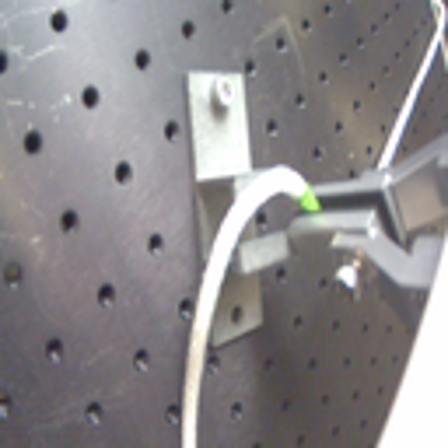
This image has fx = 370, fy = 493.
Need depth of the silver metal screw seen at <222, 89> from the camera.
0.152 meters
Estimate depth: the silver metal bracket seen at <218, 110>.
0.156 meters
